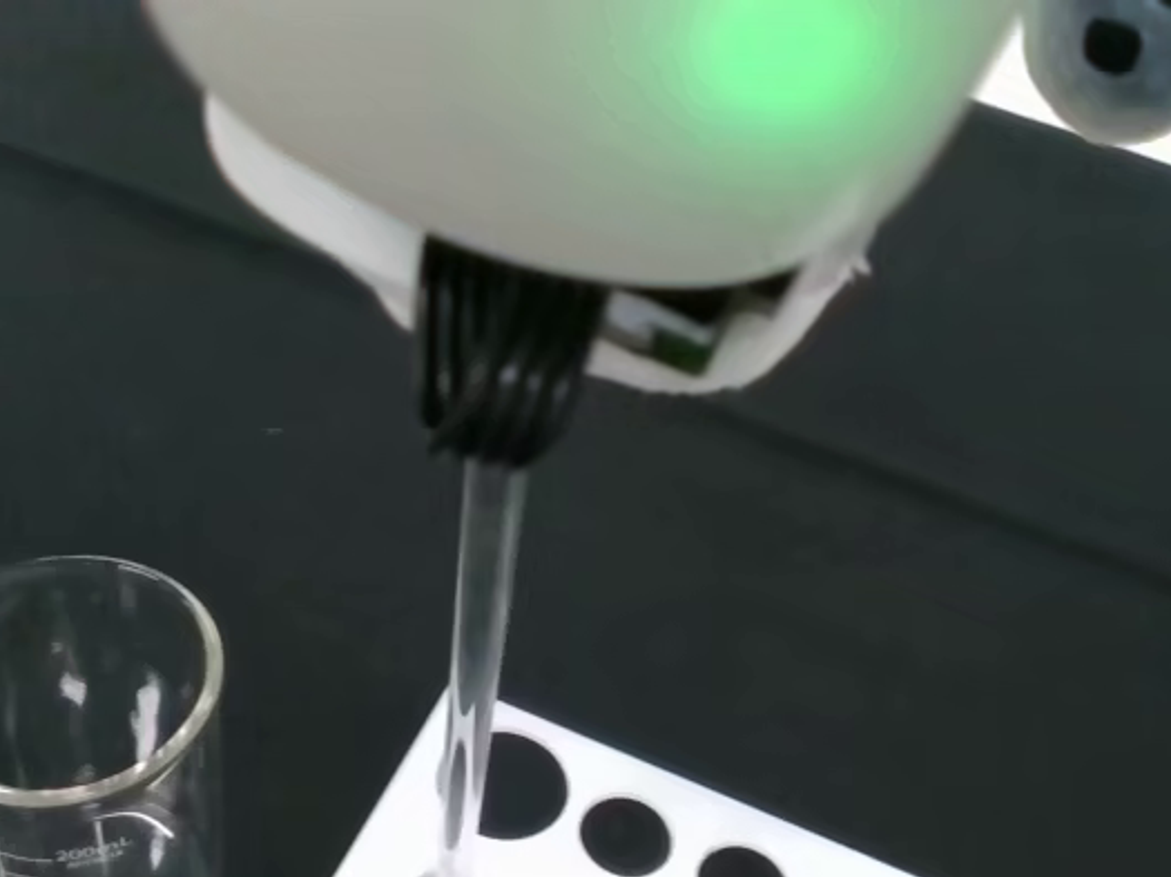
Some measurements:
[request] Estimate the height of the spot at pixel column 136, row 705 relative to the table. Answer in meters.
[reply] 0.061 m
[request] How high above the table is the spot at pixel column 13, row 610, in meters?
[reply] 0.086 m
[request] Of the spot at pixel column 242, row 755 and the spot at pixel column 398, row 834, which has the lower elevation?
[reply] The spot at pixel column 242, row 755
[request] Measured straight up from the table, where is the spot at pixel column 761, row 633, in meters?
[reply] 0.000 m
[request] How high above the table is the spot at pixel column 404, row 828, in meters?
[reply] 0.085 m
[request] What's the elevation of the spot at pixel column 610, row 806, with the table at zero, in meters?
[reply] 0.080 m
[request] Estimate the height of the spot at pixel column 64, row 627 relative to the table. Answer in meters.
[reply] 0.080 m
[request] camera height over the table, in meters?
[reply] 0.352 m
